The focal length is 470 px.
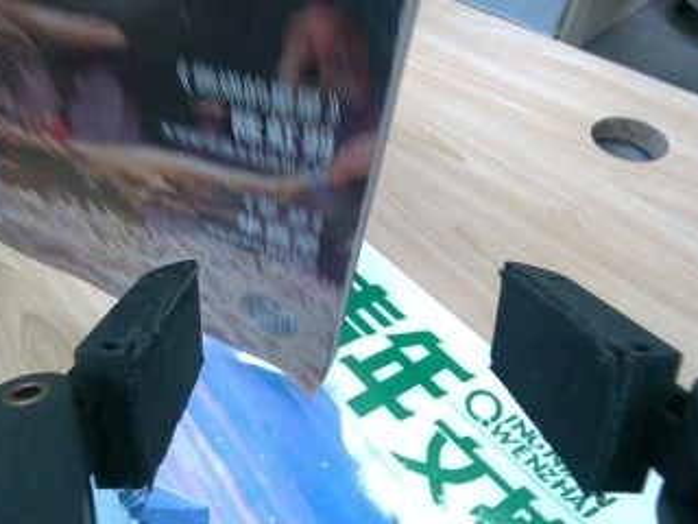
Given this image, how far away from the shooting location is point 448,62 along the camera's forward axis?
0.410 m

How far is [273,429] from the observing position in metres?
0.203

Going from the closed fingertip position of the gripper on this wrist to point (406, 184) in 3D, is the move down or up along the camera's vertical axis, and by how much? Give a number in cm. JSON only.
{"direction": "up", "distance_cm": 6.0}

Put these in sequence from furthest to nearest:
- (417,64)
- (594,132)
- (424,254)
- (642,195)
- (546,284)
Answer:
1. (417,64)
2. (594,132)
3. (642,195)
4. (424,254)
5. (546,284)

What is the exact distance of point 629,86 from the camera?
15.29 inches

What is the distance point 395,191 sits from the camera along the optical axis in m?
0.313

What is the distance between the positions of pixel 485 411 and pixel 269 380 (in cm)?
9.5

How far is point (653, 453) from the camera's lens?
71 millimetres

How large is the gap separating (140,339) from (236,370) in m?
0.157

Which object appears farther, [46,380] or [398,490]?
[398,490]

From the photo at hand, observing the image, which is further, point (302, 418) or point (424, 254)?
point (424, 254)

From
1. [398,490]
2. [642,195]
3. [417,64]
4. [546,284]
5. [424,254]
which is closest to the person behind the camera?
[546,284]

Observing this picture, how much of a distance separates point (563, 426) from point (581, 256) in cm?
22.5

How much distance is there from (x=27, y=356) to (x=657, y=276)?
1.125 ft

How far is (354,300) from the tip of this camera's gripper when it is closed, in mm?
128

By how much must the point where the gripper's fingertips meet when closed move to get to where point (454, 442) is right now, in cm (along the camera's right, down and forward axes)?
(4.5, 6.6, 8.8)

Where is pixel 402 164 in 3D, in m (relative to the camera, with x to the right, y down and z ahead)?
(0.036, -0.066, 0.329)

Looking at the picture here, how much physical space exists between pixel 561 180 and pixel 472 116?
0.083 meters

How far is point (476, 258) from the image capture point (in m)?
0.280

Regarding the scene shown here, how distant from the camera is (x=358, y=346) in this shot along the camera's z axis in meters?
0.225

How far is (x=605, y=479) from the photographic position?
0.243 feet

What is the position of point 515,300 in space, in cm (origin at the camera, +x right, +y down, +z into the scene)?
(3.3, 0.8, 9.6)

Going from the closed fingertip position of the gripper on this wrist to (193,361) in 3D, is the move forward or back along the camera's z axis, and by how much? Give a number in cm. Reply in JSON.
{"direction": "back", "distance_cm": 2.2}

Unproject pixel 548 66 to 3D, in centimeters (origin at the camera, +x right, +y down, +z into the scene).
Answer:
(16.4, -16.1, 40.6)

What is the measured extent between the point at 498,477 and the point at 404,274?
4.52 inches

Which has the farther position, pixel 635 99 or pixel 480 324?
pixel 635 99

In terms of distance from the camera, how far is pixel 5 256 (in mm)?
273
